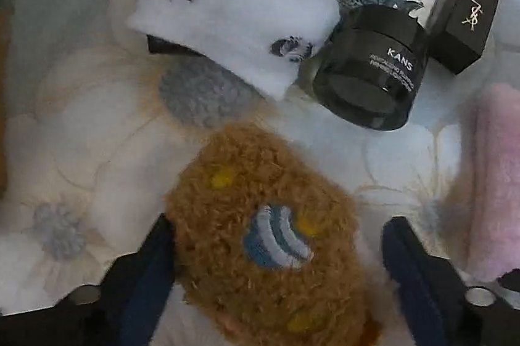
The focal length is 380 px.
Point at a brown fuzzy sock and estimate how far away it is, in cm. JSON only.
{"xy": [272, 253], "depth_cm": 10.4}
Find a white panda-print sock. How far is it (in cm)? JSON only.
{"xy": [228, 20], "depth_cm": 12.6}
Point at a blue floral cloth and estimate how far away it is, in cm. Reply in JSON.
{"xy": [86, 131], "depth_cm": 13.3}
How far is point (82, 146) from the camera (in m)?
0.131
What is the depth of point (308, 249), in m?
0.106
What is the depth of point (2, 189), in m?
0.117
